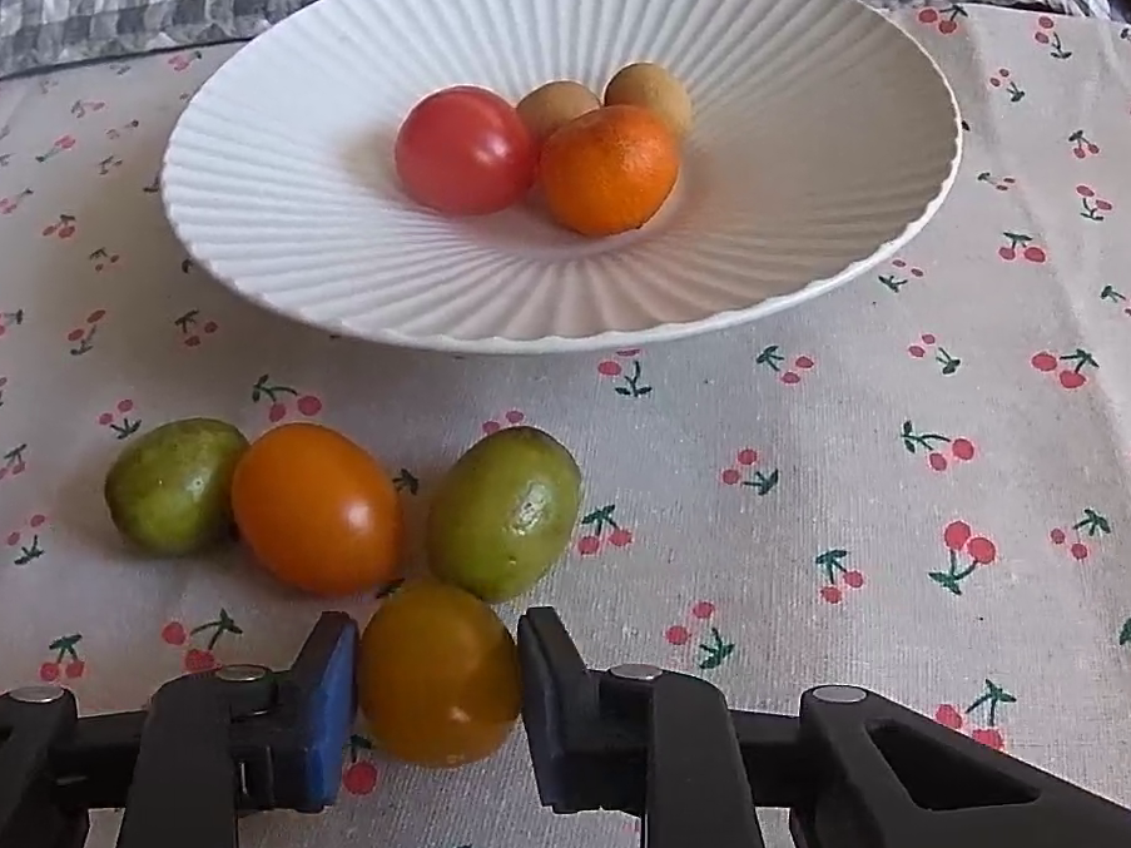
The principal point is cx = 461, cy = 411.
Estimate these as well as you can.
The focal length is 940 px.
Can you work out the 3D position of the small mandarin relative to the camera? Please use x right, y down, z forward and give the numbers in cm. 4.1, -5.9, 22.7
